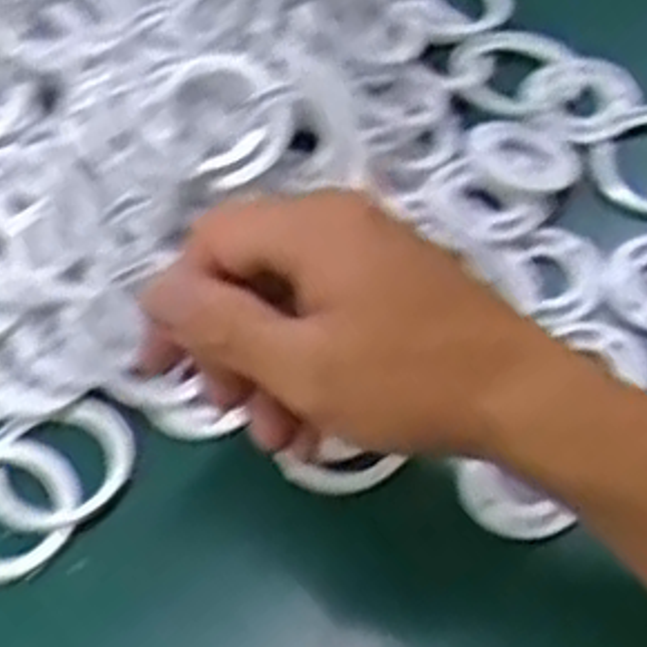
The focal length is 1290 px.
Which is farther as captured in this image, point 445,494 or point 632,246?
point 632,246

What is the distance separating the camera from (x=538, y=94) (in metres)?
0.538

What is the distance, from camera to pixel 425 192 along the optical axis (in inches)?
19.80

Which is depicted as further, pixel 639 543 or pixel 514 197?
pixel 514 197

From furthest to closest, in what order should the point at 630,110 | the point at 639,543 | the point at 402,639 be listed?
1. the point at 630,110
2. the point at 402,639
3. the point at 639,543

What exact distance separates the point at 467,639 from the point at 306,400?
4.50 inches

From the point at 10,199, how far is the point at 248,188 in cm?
9.1

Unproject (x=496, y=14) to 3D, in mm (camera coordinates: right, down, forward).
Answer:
(74, -130, 558)

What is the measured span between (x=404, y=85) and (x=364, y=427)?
20.7 cm

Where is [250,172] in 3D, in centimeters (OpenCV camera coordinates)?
(-2.6, -5.5, 48.2)

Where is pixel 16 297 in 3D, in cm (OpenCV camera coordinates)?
(-11.1, -0.9, 47.8)

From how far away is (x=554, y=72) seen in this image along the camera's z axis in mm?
550

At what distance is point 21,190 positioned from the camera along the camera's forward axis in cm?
49.6

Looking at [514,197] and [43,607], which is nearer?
[43,607]

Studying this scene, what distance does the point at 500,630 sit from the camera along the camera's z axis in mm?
426

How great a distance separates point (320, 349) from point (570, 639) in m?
0.140

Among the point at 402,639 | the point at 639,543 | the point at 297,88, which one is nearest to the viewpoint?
the point at 639,543

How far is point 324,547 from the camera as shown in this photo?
44.3 centimetres

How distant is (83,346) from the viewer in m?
0.468

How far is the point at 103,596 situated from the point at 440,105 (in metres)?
0.236

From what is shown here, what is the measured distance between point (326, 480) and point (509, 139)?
16.6cm

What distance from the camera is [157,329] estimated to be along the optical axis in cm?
39.2

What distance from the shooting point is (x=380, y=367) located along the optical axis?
36.2 centimetres
